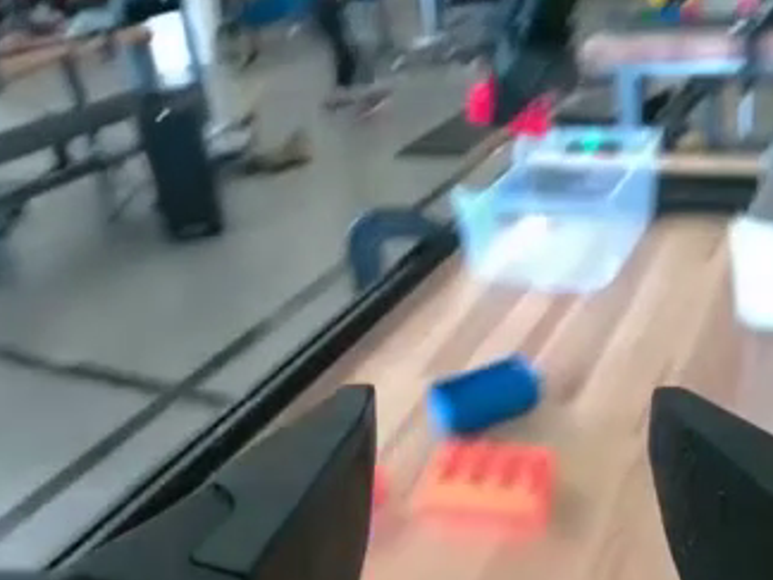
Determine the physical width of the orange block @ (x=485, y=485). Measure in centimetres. approx. 4.2 cm
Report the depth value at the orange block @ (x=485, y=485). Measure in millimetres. approx. 398 mm
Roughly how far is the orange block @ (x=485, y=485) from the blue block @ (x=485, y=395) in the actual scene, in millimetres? approx. 82 mm
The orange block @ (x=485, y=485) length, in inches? approx. 2.7 in
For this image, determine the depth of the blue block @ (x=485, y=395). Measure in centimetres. approx. 47.1 cm
